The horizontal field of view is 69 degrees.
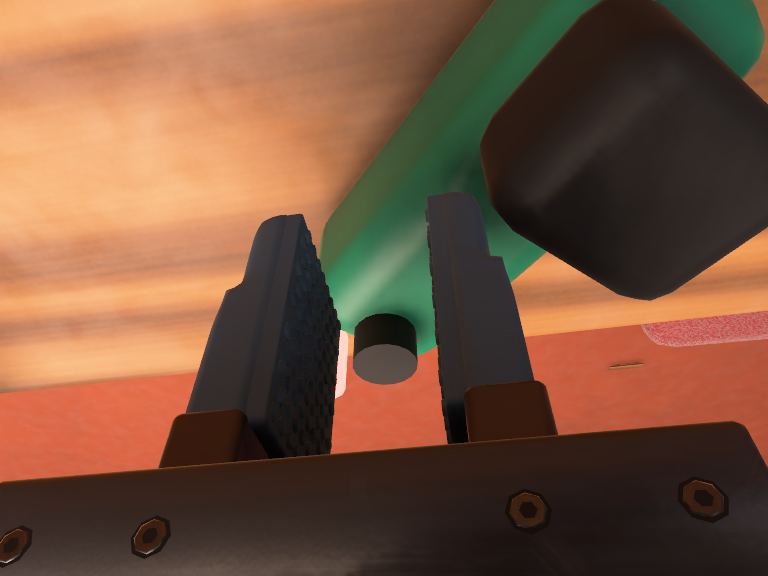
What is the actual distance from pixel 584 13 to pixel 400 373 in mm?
109

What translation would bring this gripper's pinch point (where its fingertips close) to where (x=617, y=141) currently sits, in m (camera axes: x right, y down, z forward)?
(0.040, -0.020, -0.039)

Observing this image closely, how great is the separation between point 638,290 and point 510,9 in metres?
0.075

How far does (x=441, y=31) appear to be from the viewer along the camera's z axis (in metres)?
0.166

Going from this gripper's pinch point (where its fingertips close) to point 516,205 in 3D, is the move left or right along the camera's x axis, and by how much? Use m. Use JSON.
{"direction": "right", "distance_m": 0.026}

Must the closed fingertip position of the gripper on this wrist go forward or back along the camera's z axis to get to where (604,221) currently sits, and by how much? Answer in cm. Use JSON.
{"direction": "back", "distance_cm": 2.8}

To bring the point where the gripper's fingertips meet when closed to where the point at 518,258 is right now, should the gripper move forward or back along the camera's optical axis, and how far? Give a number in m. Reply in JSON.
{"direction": "forward", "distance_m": 0.025}

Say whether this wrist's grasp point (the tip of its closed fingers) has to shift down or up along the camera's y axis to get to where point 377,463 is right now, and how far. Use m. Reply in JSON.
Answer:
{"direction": "down", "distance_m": 0.026}

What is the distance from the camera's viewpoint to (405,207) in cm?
15.0

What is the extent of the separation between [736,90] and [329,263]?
116 millimetres

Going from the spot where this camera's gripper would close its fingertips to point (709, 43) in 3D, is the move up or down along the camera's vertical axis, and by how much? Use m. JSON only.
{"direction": "up", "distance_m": 0.046}

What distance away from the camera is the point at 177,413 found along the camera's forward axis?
1702mm

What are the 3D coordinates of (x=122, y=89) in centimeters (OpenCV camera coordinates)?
(-8.4, -6.4, 17.9)

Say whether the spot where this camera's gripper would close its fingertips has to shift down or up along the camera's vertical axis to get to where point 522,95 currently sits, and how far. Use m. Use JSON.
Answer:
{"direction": "up", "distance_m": 0.033}

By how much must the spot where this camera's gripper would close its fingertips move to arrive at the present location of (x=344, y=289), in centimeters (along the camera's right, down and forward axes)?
(-1.1, 0.5, 3.8)

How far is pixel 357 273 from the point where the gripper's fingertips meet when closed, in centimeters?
3.4

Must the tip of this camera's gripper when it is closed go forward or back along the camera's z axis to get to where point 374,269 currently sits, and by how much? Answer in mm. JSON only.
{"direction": "forward", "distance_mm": 30}

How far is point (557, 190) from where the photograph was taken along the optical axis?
3.91 inches

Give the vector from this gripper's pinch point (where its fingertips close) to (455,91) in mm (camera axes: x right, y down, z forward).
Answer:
(20, -46, 13)

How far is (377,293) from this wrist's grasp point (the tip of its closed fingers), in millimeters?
35
